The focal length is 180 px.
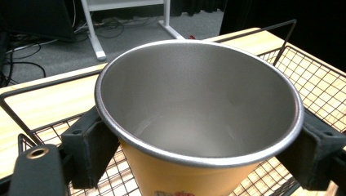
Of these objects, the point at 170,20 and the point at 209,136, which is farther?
the point at 170,20

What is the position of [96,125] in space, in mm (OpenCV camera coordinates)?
(-30, 11, 69)

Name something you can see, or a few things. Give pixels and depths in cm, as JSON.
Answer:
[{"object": "yellow cup", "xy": [196, 122], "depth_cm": 13.5}]

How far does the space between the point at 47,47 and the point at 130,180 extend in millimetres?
1701

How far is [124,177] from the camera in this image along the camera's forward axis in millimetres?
203

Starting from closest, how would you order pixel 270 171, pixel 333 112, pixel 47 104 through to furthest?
pixel 270 171 → pixel 47 104 → pixel 333 112

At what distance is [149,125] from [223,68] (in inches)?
2.35

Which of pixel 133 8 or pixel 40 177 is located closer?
pixel 40 177

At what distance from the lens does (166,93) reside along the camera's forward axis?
4.45 inches

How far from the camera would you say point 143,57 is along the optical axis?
0.089 m

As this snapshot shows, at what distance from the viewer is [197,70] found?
4.07 inches

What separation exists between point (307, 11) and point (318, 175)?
4.000 feet

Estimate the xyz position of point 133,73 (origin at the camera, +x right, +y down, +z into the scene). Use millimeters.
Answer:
(-20, -12, 87)

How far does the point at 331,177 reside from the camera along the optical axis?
63 millimetres

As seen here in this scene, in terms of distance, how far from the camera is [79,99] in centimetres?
28.1

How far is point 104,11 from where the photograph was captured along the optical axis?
5.985 ft

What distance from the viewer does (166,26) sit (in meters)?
1.775

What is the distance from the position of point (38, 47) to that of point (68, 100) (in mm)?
1597
